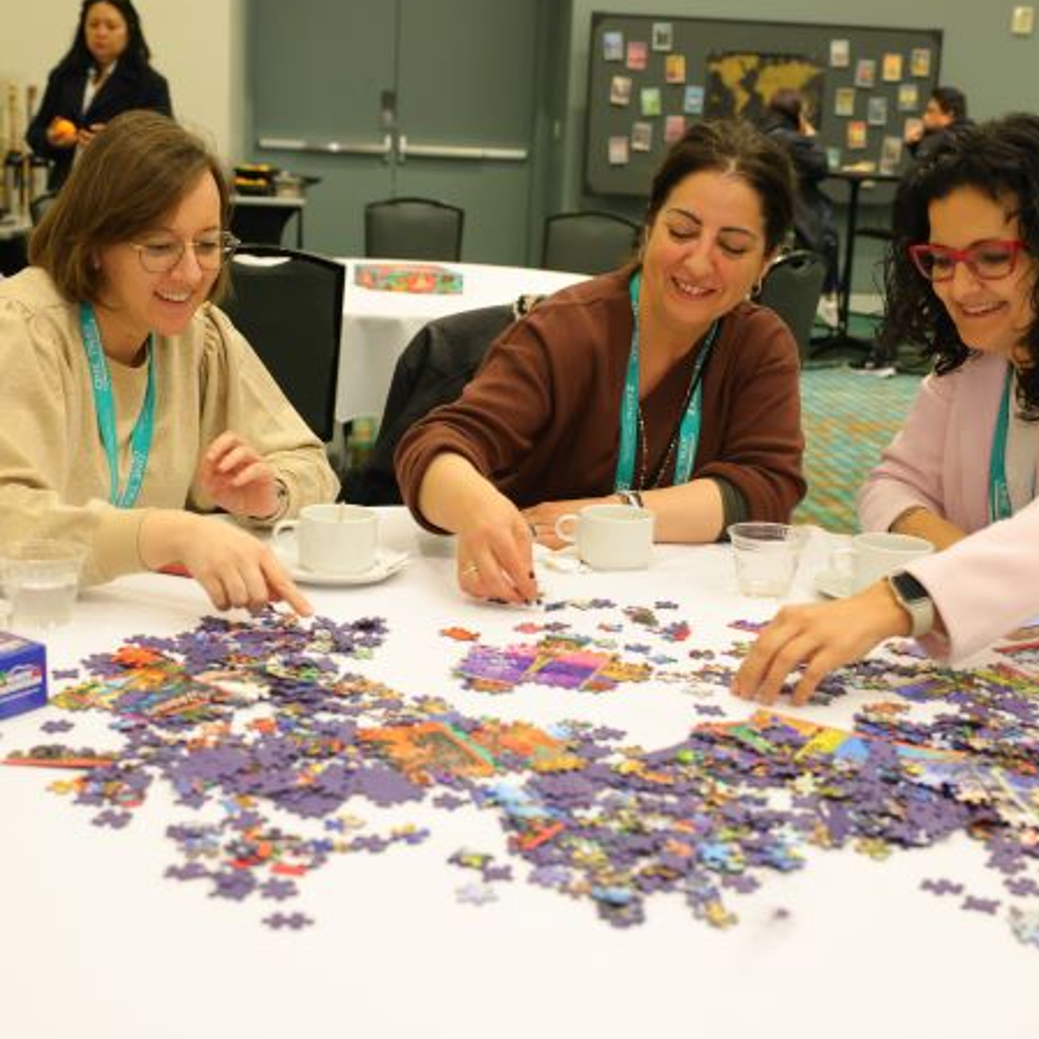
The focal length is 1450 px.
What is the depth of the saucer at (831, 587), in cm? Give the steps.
Edges: (815, 584), (851, 584)
Real span ≈ 5.1 cm
Span in the image = 851 − 815 = 36 px
Depth = focal length × real span ÷ span in the image = 1450 × 5.1 ÷ 36 = 205.4 cm
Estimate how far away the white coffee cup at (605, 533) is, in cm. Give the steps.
Edges: (556, 533), (653, 533)
Real span ≈ 14.2 cm
Span in the image = 653 − 556 = 97 px
Depth = focal length × real span ÷ span in the image = 1450 × 14.2 ÷ 97 = 212.3 cm
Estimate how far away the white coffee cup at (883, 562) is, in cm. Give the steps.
Edges: (827, 592), (927, 541)
Real span ≈ 15.6 cm
Span in the image = √((927 − 827)² + (592 − 541)²) = 112 px
Depth = focal length × real span ÷ span in the image = 1450 × 15.6 ÷ 112 = 202.0 cm
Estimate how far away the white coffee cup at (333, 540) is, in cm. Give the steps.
Edges: (275, 540), (379, 540)
Real span ≈ 14.1 cm
Span in the image = 379 − 275 = 104 px
Depth = focal length × real span ÷ span in the image = 1450 × 14.1 ÷ 104 = 196.6 cm
